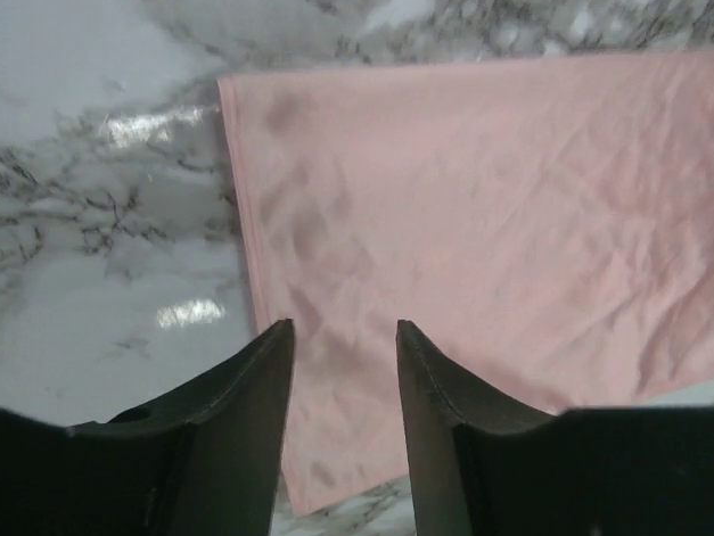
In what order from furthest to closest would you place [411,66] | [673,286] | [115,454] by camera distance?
[673,286]
[411,66]
[115,454]

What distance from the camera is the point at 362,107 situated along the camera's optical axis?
218 mm

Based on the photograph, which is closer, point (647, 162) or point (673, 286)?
point (647, 162)

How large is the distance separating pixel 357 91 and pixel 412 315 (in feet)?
0.407

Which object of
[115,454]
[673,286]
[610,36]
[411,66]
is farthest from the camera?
[673,286]

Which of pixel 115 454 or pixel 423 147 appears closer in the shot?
pixel 115 454

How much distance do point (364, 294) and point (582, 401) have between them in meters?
0.194

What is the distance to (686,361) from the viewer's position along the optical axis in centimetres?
34.2

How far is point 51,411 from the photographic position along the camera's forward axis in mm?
213

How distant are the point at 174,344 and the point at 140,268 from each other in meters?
0.042

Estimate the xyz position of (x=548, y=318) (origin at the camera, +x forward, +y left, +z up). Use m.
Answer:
(0.288, -0.125, -0.033)

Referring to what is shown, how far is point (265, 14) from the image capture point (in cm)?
19.6

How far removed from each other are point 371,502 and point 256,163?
0.224 metres

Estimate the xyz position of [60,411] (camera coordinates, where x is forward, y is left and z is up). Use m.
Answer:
(0.215, 0.144, -0.070)

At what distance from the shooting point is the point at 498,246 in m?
0.262

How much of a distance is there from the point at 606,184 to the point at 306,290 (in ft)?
0.643

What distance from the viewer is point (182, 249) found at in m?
0.211

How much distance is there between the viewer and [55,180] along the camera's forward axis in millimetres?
189

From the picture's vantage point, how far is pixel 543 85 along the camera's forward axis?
244 millimetres

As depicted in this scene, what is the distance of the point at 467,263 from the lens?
0.259 m

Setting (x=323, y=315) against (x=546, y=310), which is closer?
(x=323, y=315)

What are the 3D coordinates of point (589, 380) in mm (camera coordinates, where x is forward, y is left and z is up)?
(315, -166, -81)

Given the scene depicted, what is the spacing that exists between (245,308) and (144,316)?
0.157 ft
